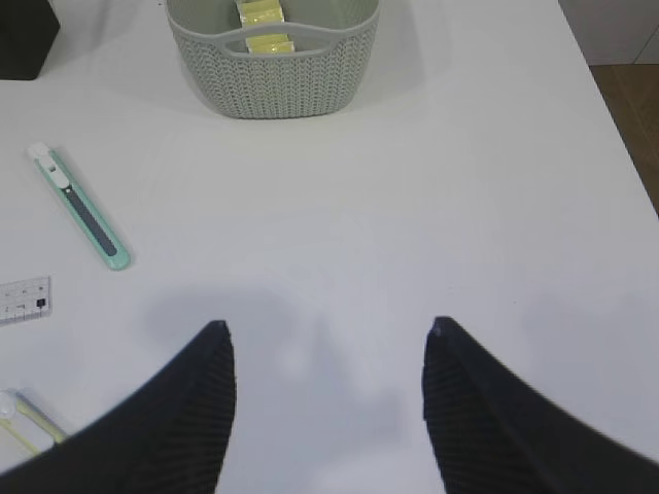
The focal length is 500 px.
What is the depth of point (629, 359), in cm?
31.9
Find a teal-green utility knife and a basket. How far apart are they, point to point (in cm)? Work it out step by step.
Teal-green utility knife: pixel (90, 220), depth ≈ 35.2 cm
Basket: pixel (312, 81), depth ≈ 37.0 cm
Offset in the image plane ≈ 18.4 cm
Depth offset = 37.0 - 35.2 = 1.8 cm
Straight-line distance = sqrt(offset in the image plane^2 + depth offset^2) = sqrt(18.4^2 + 1.8^2) = 18.5 cm
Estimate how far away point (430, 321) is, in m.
0.328
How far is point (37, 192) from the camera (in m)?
0.373
